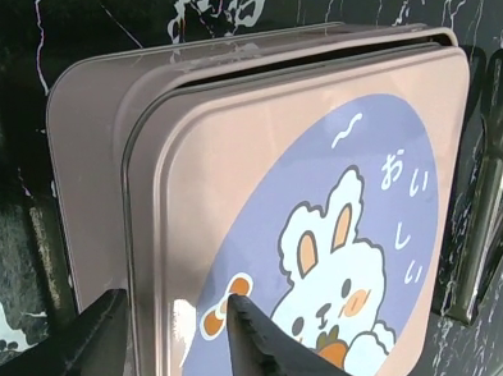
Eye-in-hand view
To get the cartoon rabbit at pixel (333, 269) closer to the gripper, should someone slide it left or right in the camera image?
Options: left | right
left

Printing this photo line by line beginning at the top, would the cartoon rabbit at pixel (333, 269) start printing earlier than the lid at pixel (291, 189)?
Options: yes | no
no

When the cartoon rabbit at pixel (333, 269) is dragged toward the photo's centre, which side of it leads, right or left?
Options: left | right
left

